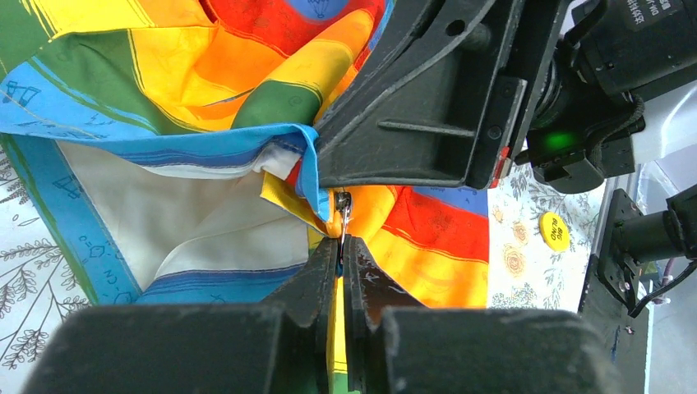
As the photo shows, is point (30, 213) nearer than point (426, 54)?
No

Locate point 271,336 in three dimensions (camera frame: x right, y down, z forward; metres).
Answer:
(-0.007, 0.013, 0.033)

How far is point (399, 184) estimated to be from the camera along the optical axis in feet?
0.476

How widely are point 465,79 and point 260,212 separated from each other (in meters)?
0.130

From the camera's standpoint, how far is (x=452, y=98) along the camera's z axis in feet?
0.492

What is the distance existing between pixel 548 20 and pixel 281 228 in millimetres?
163

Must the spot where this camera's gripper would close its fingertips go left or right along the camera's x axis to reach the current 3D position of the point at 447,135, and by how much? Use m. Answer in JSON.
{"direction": "right", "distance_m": 0.045}

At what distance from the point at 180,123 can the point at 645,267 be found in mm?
610

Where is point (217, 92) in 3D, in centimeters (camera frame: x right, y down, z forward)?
(-10.2, -8.4, 27.1)

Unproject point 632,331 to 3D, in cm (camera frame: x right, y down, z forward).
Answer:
(35.8, 16.6, 44.4)

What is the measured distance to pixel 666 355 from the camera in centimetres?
46.4

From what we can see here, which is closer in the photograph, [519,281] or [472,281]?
[472,281]

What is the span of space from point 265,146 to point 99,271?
0.151 metres

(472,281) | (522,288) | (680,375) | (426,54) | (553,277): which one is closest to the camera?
(426,54)

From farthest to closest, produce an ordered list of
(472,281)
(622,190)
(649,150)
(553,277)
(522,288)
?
1. (622,190)
2. (553,277)
3. (522,288)
4. (472,281)
5. (649,150)

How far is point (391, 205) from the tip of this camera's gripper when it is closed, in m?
0.143

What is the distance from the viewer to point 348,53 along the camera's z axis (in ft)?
0.632

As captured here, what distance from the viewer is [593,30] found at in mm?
179

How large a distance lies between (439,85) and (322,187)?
6.4cm

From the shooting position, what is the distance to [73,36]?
0.201 metres

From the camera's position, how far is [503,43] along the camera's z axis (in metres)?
0.139

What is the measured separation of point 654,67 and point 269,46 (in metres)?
0.267

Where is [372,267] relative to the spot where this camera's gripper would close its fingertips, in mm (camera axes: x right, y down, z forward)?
(9, 1, -45)

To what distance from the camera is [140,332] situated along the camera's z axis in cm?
3.2

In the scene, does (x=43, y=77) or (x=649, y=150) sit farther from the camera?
(x=649, y=150)

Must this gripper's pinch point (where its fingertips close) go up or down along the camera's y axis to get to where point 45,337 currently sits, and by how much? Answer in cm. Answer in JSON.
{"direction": "down", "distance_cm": 5.2}

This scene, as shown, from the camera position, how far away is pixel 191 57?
25.3 centimetres
